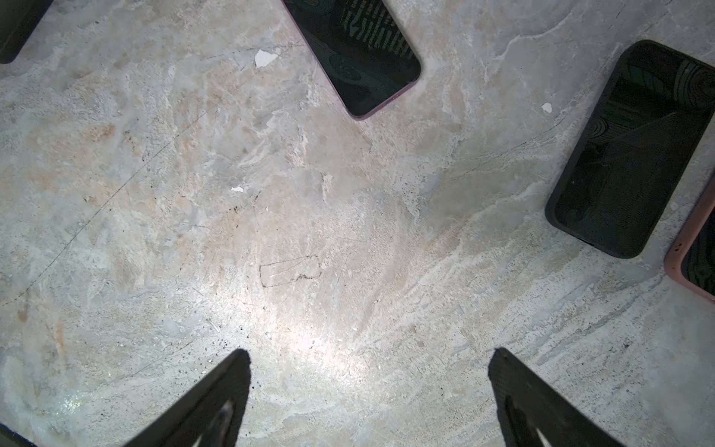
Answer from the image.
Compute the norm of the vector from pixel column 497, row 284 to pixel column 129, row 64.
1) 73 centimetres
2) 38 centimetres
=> 2
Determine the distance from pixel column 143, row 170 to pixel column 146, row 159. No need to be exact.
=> 1 centimetre
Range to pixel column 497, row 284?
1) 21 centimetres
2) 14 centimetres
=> 1
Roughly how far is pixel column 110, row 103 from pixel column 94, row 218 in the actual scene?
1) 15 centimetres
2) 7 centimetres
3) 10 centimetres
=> 3
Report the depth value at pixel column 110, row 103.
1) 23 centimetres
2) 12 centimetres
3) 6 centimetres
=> 1
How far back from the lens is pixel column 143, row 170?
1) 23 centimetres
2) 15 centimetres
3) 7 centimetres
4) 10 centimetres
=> 1
